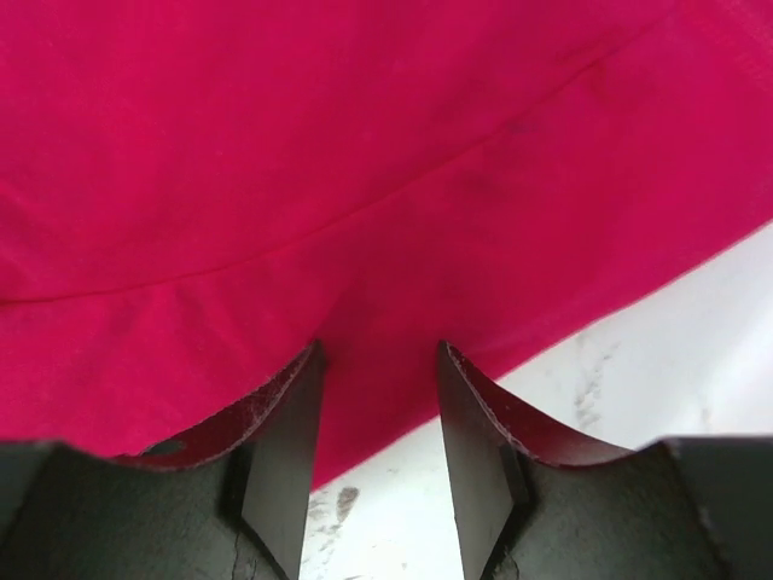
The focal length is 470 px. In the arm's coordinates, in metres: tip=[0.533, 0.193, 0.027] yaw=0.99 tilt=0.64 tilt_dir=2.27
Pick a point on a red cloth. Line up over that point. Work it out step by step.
Red cloth: pixel (239, 180)
Where the gripper would land: (376, 353)
Offset right in the picture ≈ -0.038 m
Offset up in the picture ≈ 0.054 m
Picture right, in the arm's axes = (cos(yaw), sin(yaw)) = (cos(0.99), sin(0.99)) = (0.549, 0.836)
Picture up, in the arm's axes = (-sin(yaw), cos(yaw)) = (-0.836, 0.549)
Move = offset right * picture right + offset up * picture up = -0.038 * (0.549, 0.836) + 0.054 * (-0.836, 0.549) = (-0.066, -0.002) m
New position = tip + move = (0.533, 0.193) + (-0.066, -0.002) = (0.467, 0.191) m
Distance to move = sqrt((-0.066)^2 + (-0.002)^2) = 0.066 m
Lined up already (within 0.02 m)? 0.066 >= 0.02, so no
